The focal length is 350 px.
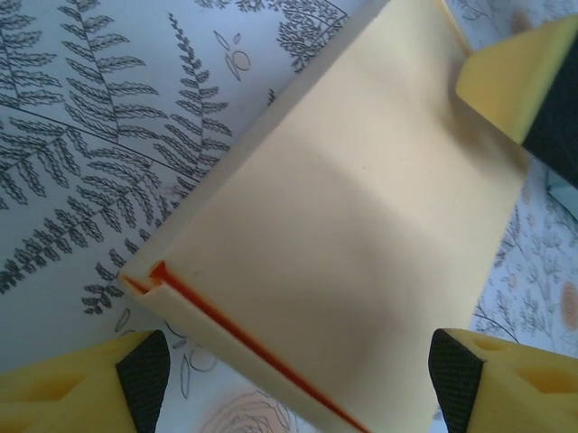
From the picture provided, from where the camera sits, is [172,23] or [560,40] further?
[172,23]

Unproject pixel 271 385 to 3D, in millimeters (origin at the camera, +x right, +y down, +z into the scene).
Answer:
(-5, 43, 90)

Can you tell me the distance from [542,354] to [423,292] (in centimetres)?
4.4

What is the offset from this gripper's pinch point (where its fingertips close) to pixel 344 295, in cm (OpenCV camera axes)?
(1.3, -1.3, 0.4)

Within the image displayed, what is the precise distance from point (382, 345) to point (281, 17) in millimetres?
132

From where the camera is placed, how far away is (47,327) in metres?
0.09

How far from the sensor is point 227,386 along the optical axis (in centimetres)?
11.9

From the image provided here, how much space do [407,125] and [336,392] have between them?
0.09m

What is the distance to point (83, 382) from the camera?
0.215 feet

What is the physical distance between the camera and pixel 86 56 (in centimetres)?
10.4

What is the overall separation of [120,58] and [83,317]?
7.9 cm

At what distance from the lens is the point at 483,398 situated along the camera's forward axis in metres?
0.07

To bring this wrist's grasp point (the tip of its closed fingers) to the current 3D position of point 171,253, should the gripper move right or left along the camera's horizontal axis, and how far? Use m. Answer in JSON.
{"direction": "left", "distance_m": 0.027}

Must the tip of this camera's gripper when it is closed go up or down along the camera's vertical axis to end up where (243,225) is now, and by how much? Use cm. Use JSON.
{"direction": "up", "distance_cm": 3.2}

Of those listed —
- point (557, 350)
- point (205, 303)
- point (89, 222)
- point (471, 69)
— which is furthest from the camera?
point (557, 350)

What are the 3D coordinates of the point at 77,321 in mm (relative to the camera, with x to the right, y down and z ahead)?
(-60, 29, 97)

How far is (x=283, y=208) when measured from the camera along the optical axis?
90mm

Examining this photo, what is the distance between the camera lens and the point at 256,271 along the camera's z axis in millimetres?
84

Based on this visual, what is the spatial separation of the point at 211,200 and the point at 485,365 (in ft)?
0.22

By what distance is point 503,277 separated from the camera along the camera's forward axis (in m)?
0.23

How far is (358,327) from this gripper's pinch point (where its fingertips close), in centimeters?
1.8

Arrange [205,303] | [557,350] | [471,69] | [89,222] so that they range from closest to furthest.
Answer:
1. [205,303]
2. [89,222]
3. [471,69]
4. [557,350]

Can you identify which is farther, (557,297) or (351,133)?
(557,297)

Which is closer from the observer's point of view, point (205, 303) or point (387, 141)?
point (205, 303)

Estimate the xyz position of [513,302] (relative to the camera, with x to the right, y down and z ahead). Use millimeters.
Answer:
(148, 57, 233)

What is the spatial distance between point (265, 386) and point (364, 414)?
0.098 ft

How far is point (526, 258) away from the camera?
24.9 cm
